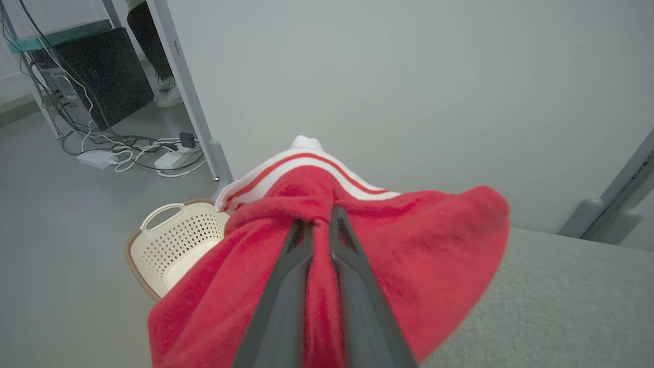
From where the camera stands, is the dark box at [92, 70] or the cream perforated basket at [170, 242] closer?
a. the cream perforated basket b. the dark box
a
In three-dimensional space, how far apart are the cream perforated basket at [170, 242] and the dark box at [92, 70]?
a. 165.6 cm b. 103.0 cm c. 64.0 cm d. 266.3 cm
b
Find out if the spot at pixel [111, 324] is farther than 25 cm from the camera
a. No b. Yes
b
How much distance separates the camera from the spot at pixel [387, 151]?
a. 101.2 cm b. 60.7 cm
b
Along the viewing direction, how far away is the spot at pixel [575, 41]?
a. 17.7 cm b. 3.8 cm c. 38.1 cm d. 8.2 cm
c
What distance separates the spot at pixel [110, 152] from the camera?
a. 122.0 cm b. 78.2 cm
a
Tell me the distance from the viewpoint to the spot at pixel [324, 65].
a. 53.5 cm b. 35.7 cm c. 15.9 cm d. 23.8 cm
a
